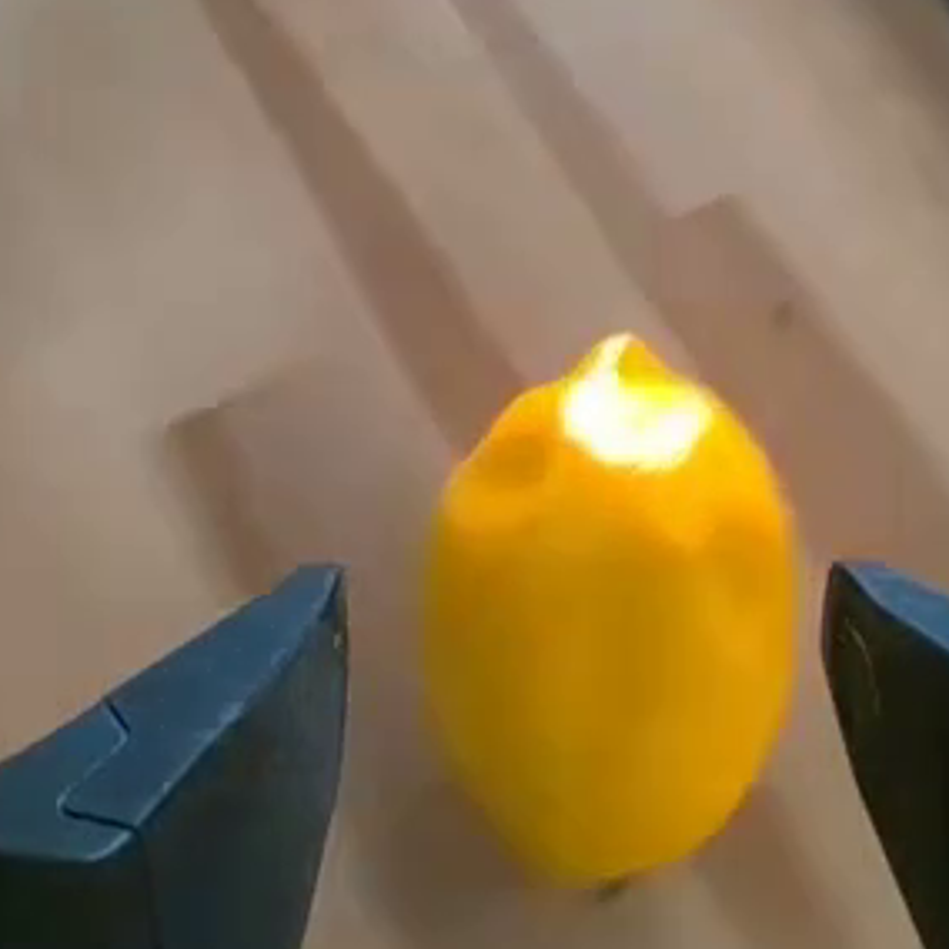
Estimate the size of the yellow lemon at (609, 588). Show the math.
True span ≈ 7.1 cm
Opposite edges: (609, 339), (609, 880)
Apparent span = 880 - 339 = 541 px
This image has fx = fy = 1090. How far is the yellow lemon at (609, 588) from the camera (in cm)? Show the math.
Distance = focal length × true span / apparent span = 1090 × 7.1 / 541 = 14.3 cm
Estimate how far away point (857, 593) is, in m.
0.098
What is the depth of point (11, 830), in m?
0.057
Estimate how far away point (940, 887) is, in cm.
8.4
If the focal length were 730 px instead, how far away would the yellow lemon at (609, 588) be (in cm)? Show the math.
Distance = focal length × true span / apparent span = 730 × 7.1 / 541 = 9.6 cm
